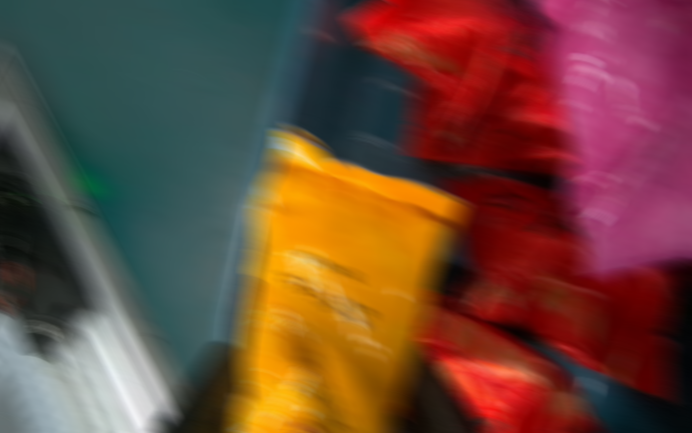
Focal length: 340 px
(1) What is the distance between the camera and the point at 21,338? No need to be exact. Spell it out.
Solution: Two hundred fifty millimetres.
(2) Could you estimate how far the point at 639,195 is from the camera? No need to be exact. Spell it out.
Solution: One hundred eight millimetres.
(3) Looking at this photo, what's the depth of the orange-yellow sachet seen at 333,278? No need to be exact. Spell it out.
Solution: Ninety-three millimetres.
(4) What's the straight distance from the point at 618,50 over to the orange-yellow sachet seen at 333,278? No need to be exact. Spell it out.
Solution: One hundred one millimetres.
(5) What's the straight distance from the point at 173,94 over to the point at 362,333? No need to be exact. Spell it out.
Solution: One hundred ninety-seven millimetres.
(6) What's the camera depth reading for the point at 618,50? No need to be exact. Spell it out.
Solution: One hundred four millimetres.
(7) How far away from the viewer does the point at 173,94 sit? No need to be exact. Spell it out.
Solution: Two hundred seven millimetres.
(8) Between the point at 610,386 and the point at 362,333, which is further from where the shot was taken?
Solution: The point at 610,386.
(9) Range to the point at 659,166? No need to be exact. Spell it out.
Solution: One hundred four millimetres.
